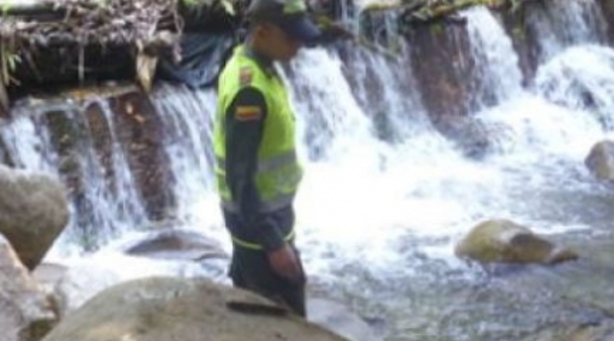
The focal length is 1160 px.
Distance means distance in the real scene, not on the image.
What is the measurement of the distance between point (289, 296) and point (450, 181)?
4.17 meters

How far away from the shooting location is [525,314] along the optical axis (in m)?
6.35

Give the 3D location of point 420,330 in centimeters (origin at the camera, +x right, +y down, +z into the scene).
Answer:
(60, 84, 626)

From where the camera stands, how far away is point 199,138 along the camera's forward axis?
26.9ft

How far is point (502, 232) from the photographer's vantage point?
23.3ft

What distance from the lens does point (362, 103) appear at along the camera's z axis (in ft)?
30.1

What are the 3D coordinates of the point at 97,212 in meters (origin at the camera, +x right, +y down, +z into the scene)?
(-1.39, 0.28, 7.64)

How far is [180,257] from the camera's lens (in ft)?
22.9

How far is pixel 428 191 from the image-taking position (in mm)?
8311

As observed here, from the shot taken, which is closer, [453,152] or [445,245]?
[445,245]

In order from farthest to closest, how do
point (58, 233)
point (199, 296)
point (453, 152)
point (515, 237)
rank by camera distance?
point (453, 152), point (515, 237), point (58, 233), point (199, 296)

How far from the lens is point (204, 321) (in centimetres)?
324

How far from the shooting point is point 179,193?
802 centimetres

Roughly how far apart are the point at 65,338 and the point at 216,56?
5.65m

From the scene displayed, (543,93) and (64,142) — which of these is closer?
(64,142)

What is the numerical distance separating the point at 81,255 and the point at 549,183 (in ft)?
11.2

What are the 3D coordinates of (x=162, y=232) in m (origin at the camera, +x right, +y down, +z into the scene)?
(-0.95, 0.40, 7.57)

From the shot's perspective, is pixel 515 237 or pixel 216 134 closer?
pixel 216 134

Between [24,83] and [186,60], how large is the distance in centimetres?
122

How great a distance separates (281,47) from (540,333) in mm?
2666

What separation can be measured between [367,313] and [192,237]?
1.40 meters

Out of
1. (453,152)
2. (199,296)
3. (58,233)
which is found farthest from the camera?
(453,152)

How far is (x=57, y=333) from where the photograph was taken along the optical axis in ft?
10.3
